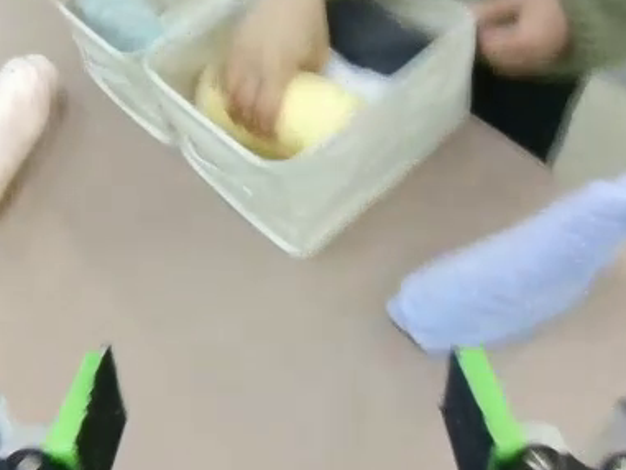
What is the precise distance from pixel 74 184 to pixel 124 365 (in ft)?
0.796

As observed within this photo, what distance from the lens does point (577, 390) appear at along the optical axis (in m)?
0.506

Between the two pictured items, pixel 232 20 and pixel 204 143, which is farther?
pixel 232 20

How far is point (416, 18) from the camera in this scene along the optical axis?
0.629 meters

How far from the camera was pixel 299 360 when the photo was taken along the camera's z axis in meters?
0.550

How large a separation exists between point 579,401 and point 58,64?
2.596ft

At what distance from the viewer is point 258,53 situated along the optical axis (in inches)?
21.70

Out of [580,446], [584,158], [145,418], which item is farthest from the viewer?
[584,158]

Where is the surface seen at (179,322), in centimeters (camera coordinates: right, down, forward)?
(-13.2, 8.9, 58.1)

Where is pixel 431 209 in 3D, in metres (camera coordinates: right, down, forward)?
(0.122, -0.025, 0.608)

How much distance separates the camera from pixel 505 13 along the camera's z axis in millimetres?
533

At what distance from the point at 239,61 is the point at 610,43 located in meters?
0.363

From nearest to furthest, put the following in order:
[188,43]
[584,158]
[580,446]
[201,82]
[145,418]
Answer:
[580,446] < [145,418] < [188,43] < [201,82] < [584,158]

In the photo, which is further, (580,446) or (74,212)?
(74,212)

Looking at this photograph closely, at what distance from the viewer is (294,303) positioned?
1.896 ft

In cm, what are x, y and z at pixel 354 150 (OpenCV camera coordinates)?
(3.7, -7.5, 52.4)

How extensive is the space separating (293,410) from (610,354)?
1.000ft

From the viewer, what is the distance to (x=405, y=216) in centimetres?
60.9

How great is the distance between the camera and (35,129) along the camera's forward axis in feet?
2.274

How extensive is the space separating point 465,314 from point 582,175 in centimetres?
138.2

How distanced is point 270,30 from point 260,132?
0.100 metres

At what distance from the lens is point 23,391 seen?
560 millimetres

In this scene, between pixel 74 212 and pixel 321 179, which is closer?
pixel 321 179
